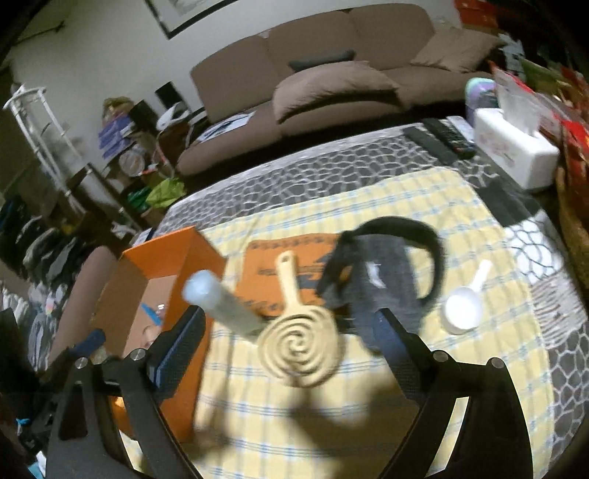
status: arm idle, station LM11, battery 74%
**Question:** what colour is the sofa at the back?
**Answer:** The sofa is brown.

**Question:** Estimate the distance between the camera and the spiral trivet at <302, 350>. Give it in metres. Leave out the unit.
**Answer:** 0.204

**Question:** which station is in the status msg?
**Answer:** Station LM11

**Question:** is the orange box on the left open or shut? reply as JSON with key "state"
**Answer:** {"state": "open"}

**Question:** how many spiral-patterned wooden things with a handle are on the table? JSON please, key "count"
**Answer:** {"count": 1}

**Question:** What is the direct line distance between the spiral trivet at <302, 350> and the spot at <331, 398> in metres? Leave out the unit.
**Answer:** 0.061

